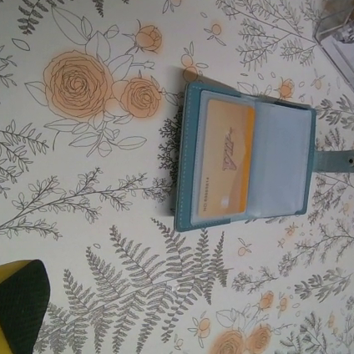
Query: Left or right of the claw is the orange credit card located at 226,155?
Result: right
Query: Left or right of the claw is the teal card holder located at 246,159?
Result: right
Query: What is the depth gap between the gripper fingertips and the teal card holder located at 246,159, along the approach direction only?
Result: roughly 16.5 cm
